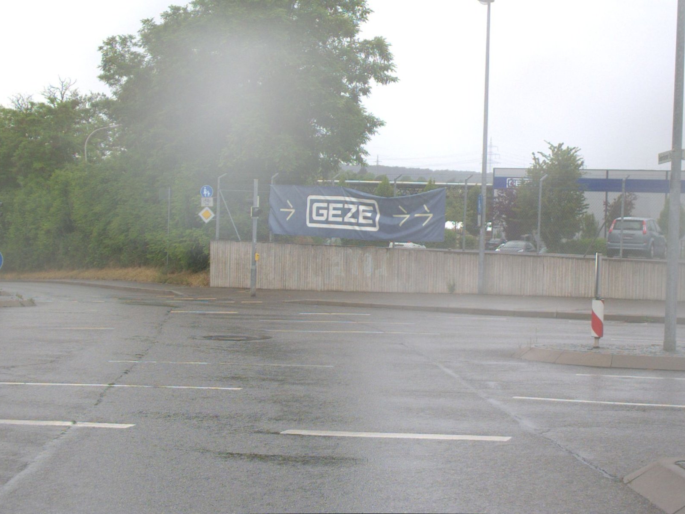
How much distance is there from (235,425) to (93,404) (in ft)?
7.17

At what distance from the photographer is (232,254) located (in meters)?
46.7

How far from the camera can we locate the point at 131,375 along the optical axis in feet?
54.9

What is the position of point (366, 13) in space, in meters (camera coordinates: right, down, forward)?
(0.83, -8.34, 50.51)

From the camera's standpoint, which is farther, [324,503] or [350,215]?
[350,215]

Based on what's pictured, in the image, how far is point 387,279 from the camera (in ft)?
138

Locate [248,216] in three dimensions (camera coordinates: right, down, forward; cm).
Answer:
(-315, -135, 4890)

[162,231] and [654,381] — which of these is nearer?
[654,381]

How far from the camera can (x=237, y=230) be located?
4899 cm

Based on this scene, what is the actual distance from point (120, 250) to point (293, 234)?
22245 millimetres

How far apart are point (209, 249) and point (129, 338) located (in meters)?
29.8

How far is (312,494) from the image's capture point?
8.83 metres

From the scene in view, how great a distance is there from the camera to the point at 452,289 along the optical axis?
40.5 meters

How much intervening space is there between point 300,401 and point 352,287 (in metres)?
29.2

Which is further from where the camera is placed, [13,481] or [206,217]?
[206,217]

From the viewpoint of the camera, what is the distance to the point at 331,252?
43623mm

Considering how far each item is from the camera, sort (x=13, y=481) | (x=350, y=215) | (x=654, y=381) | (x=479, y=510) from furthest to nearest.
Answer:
(x=350, y=215) → (x=654, y=381) → (x=13, y=481) → (x=479, y=510)

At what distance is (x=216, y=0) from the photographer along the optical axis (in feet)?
162

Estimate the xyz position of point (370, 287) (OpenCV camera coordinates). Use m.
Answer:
(0.81, 0.88, 42.55)

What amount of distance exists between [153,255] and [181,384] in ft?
157

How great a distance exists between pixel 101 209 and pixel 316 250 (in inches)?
1254

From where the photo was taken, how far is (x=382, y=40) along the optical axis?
167 feet

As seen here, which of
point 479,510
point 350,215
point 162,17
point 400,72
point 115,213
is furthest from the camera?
point 115,213
